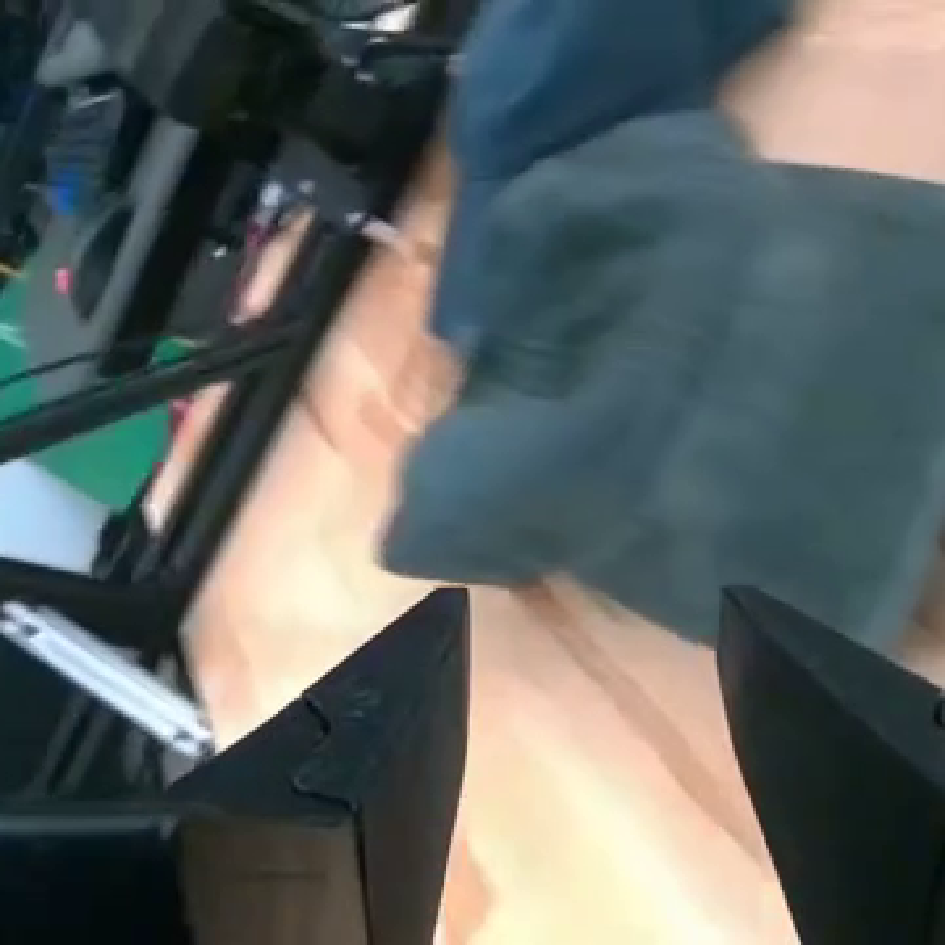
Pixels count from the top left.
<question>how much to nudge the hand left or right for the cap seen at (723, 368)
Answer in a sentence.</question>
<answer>Compared with the fingertips, the cap seen at (723, 368) sits off to the side by 4.4 centimetres to the right.</answer>
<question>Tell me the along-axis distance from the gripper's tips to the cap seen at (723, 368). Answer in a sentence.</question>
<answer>The cap seen at (723, 368) lies ahead of the gripper tips, along the gripper axis, by 13.3 centimetres.</answer>
